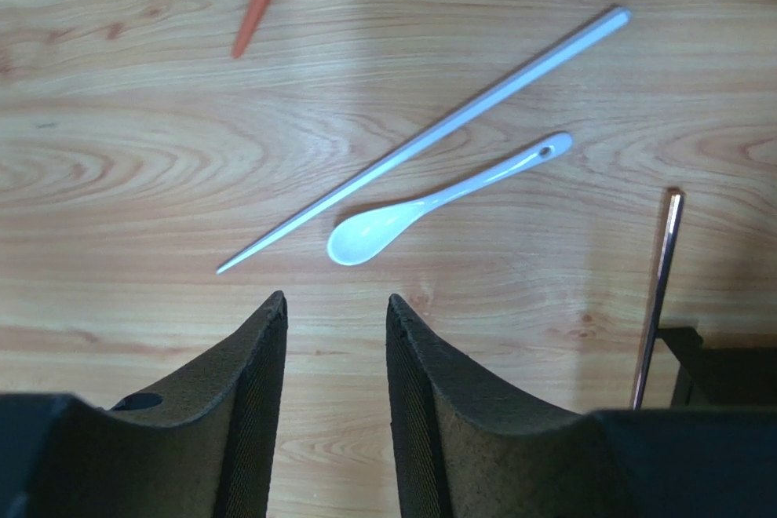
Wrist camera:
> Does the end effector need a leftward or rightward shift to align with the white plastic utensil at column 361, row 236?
right
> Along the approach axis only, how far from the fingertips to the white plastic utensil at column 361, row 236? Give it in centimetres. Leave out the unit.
9.1
